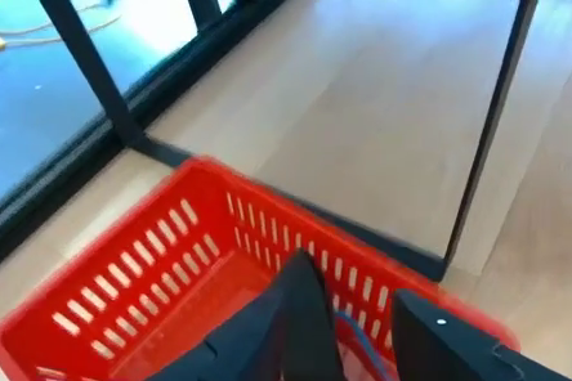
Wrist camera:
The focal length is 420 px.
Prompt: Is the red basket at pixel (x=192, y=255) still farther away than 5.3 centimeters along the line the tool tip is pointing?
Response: Yes

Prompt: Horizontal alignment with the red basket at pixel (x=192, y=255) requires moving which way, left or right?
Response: Left

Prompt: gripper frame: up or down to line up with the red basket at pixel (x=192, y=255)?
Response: Down

